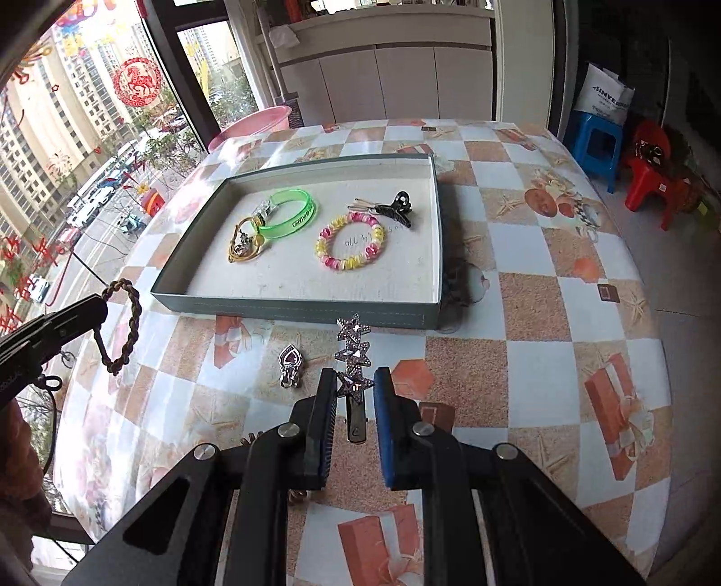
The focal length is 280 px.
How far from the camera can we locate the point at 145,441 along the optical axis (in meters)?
0.19

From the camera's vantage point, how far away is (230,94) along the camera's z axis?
1.07 meters

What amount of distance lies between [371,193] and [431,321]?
0.611 feet

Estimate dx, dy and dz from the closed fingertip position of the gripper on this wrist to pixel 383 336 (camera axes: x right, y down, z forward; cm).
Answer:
(2.2, -1.4, 8.2)

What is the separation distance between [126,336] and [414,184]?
1.338 ft

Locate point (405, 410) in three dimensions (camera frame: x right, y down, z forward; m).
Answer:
(0.018, 0.035, 0.089)

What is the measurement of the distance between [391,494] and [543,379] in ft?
0.45

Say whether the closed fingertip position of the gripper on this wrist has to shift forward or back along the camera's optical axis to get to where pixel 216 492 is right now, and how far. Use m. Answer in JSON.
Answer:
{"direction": "back", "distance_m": 0.076}

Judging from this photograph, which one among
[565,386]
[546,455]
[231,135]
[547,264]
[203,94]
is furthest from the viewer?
[231,135]

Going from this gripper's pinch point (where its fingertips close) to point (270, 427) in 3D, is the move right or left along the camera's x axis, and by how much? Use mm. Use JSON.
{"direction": "left", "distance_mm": 63}

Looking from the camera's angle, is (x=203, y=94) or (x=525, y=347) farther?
(x=203, y=94)

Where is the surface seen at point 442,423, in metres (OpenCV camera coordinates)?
(0.060, 0.078, 0.169)

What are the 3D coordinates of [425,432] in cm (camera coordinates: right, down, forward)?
(2.1, 3.7, 7.5)

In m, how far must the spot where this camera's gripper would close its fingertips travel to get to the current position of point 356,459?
0.07

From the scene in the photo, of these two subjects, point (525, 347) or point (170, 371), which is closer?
point (525, 347)

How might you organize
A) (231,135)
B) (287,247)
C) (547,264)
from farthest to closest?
(231,135)
(287,247)
(547,264)

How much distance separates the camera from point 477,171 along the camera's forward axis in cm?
30.5

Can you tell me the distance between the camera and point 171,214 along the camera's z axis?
384 mm

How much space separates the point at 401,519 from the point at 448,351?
124 mm

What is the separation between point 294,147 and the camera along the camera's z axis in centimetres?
43.5

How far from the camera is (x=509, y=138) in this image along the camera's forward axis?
341mm

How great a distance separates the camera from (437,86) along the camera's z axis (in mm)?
1019

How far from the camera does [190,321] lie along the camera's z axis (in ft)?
0.85

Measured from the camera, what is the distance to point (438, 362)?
192mm

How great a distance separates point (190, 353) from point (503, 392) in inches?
10.90

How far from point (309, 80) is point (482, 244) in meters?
1.48

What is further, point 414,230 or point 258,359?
point 414,230
